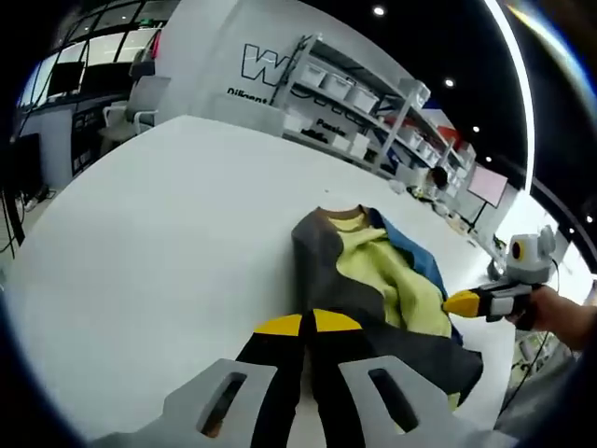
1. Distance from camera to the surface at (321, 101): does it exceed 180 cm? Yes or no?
yes
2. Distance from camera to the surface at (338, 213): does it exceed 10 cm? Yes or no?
yes
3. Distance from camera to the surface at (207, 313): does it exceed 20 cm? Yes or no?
no
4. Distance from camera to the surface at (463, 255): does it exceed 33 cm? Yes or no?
yes
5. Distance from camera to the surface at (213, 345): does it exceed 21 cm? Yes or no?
no
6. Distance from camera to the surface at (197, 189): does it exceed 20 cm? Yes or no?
yes
